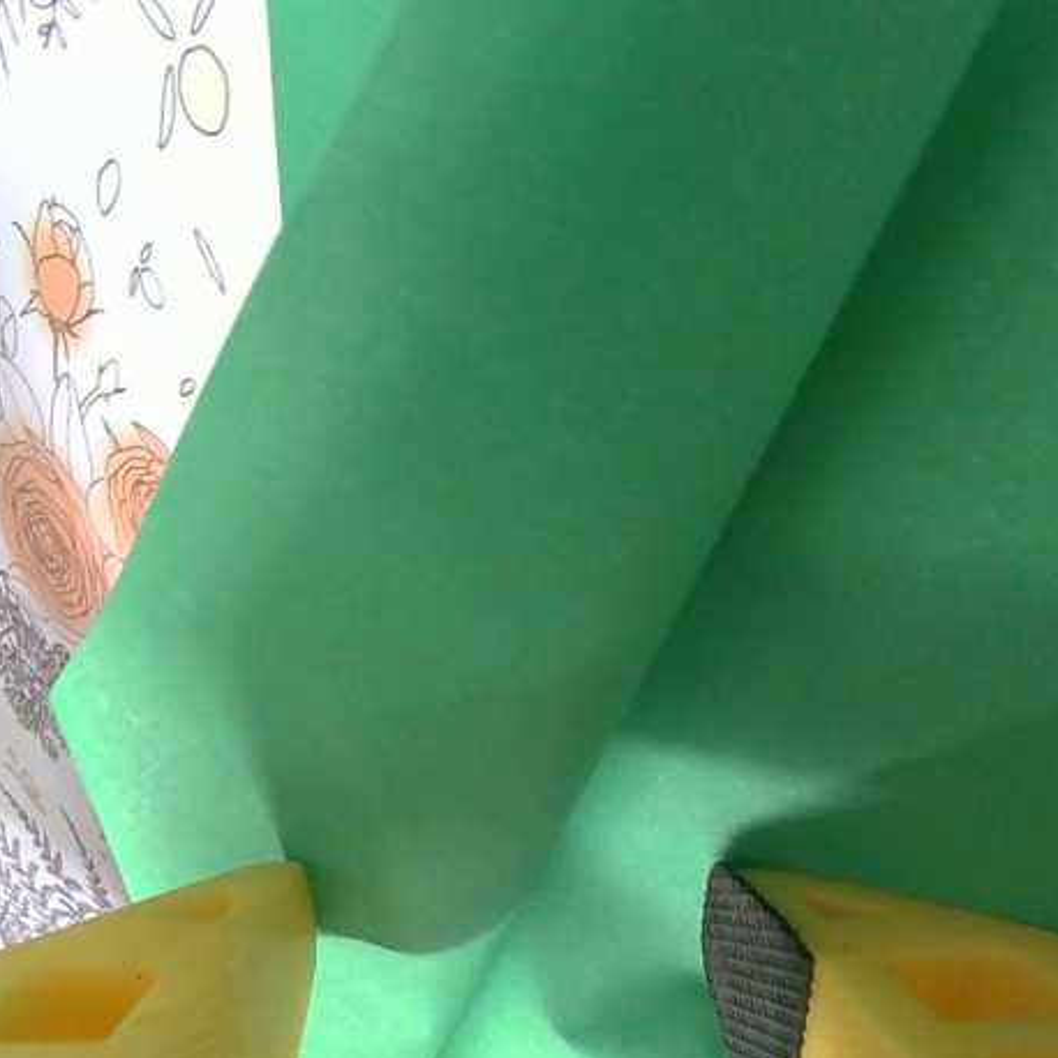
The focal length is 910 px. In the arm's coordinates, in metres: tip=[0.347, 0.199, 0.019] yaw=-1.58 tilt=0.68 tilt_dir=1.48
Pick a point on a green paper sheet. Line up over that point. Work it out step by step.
Green paper sheet: pixel (585, 225)
Spot straight below the gripper: (528, 897)
Gap right in the image ~ 0.007 m
Gap up in the image ~ 0.065 m
Image right, in the arm's axes = (cos(yaw), sin(yaw)) = (cos(-1.58), sin(-1.58)) = (-0.009, -1.000)
Image up, in the arm's axes = (-sin(yaw), cos(yaw)) = (1.000, -0.009)
Move = gap right * image right + gap up * image up = 0.007 * (-0.009, -1.000) + 0.065 * (1.000, -0.009) = (0.065, -0.008) m
Goal = tip + move = (0.347, 0.199) + (0.065, -0.008) = (0.412, 0.191) m
Length of the move = sqrt(0.065**2 + (-0.008)**2) = 0.065 m
Lined up already (within 0.02 m)? 0.065 >= 0.02, so no
